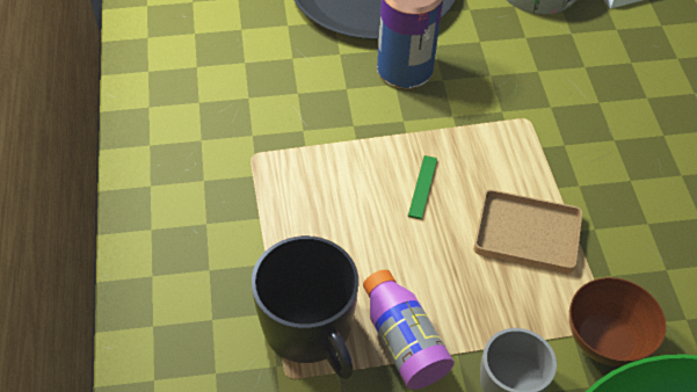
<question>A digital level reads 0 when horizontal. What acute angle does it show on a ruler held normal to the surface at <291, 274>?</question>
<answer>about 5°</answer>
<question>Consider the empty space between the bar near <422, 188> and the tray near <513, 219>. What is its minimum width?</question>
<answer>about 57 millimeters</answer>
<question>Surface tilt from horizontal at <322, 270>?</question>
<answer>about 86°</answer>
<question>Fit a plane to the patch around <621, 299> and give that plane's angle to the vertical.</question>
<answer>about 28°</answer>
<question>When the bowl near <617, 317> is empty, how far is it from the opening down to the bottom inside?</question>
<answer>about 38 millimeters</answer>
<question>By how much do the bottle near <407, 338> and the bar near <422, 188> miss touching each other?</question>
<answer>about 89 millimeters</answer>
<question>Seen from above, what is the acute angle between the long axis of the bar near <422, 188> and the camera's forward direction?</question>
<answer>about 13°</answer>
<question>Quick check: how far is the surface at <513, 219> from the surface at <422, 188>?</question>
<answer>about 100 millimeters</answer>
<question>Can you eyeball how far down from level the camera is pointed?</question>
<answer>about 53°</answer>
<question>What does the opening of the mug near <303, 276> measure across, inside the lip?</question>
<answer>about 89 millimeters</answer>
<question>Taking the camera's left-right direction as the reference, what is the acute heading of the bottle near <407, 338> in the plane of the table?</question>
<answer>about 65°</answer>
